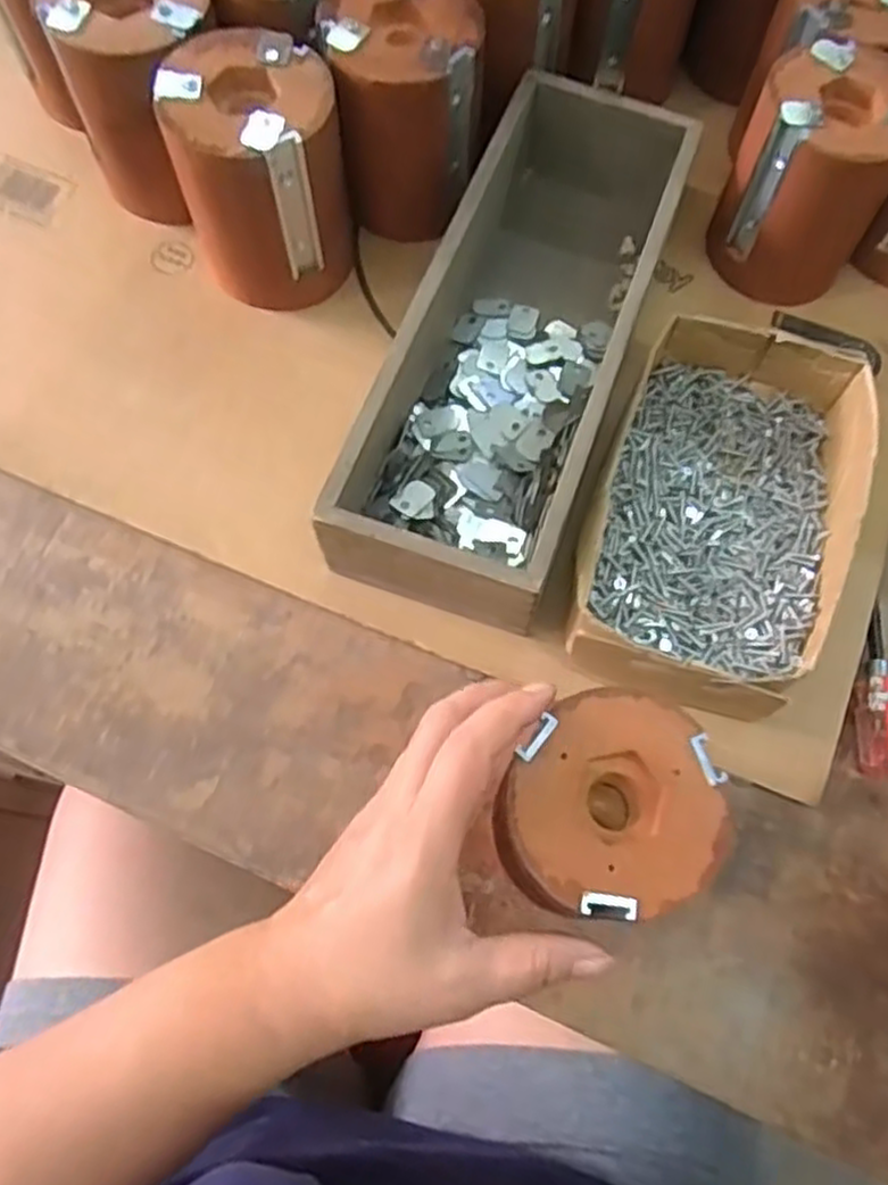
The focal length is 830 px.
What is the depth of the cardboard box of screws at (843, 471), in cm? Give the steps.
Edges: (788, 332), (669, 699)
Real size: about 18.5 cm
Apparent size = sqrt((788 - 669)^2 + (699 - 332)^2) = 386 px
Depth = focal length * real size / apparent size = 830 * 18.5 / 386 = 39.8 cm
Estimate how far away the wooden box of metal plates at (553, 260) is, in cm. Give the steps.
Edges: (589, 86), (412, 599)
Real size: about 27.4 cm
Apparent size = sqrt((589 - 412)^2 + (599 - 86)^2) = 543 px
Depth = focal length * real size / apparent size = 830 * 27.4 / 543 = 41.9 cm
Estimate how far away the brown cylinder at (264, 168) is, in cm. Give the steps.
Edges: (235, 27), (272, 310)
Real size: about 14.3 cm
Apparent size = sqrt((272 - 235)^2 + (310 - 27)^2) = 285 px
Depth = focal length * real size / apparent size = 830 * 14.3 / 285 = 41.6 cm
